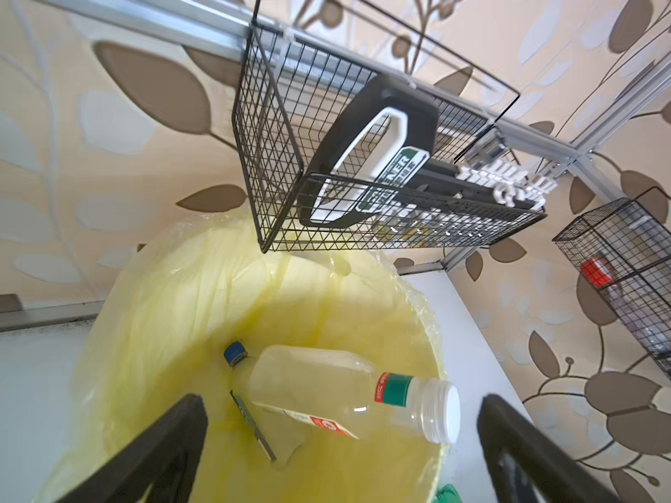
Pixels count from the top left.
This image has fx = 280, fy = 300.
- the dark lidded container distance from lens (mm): No dark lidded container in view
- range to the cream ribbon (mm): Not visible
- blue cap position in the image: [234, 352]
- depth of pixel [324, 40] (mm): 274
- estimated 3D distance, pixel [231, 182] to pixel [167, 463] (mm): 342
